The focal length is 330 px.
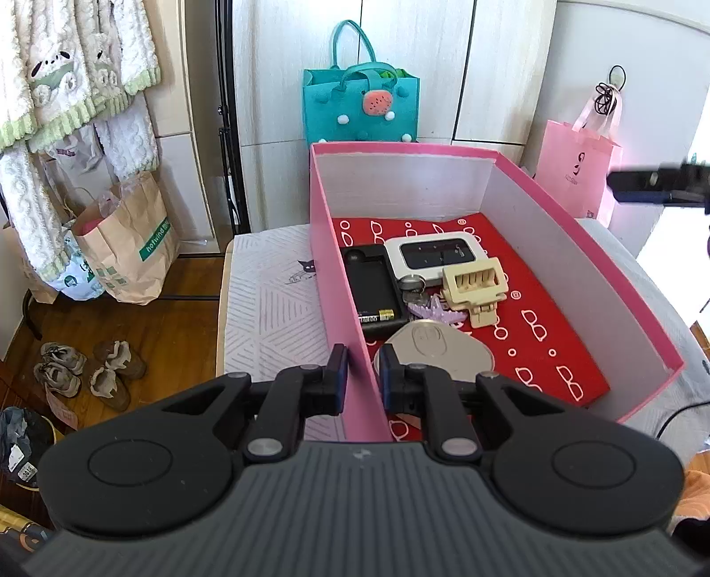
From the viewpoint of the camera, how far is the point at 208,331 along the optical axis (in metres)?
1.045

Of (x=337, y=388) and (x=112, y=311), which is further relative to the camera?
(x=112, y=311)

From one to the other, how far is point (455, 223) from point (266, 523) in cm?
36.5

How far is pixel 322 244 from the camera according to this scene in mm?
244

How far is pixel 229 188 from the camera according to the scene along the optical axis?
3.558 feet

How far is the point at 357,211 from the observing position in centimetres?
34.9

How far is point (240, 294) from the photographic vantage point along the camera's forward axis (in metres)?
0.287

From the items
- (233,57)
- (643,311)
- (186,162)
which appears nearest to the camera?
(643,311)

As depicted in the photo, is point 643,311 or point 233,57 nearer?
point 643,311

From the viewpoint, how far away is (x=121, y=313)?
1029mm

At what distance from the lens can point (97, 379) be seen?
78.8cm

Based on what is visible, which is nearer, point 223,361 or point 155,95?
point 223,361

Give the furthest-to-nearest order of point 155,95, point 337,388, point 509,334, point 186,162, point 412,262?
1. point 186,162
2. point 155,95
3. point 412,262
4. point 509,334
5. point 337,388

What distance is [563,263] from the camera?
0.849 feet

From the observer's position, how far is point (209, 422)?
0.063 m

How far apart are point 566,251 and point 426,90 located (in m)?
0.893

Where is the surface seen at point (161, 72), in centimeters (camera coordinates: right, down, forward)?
(-62.5, -63.5, 76.6)

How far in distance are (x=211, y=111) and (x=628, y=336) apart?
1283mm

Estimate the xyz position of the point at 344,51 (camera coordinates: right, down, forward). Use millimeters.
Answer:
(-42, -640, 802)

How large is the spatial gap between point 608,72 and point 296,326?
45.60 inches

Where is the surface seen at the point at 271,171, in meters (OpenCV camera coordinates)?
(-0.286, -0.333, 1.020)

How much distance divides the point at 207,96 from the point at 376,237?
1.015 m

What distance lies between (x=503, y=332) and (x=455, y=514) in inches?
9.55
